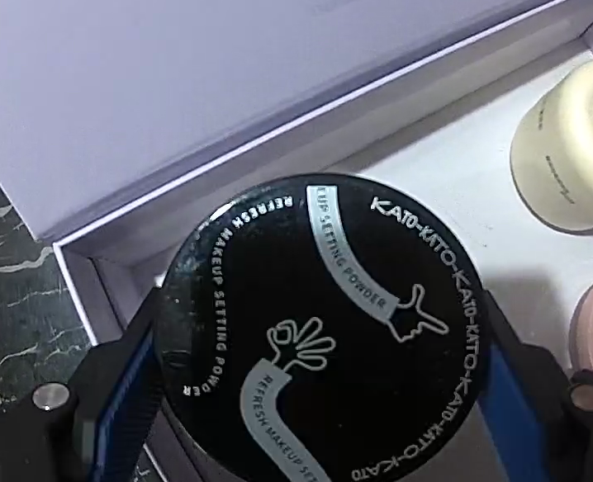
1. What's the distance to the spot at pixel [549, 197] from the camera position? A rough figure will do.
roughly 157 mm
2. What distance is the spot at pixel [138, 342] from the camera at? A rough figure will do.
roughly 98 mm
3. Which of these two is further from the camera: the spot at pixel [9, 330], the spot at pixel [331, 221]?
the spot at pixel [9, 330]
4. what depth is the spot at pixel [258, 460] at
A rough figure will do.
roughly 96 mm
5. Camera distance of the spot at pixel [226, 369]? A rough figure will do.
roughly 96 mm
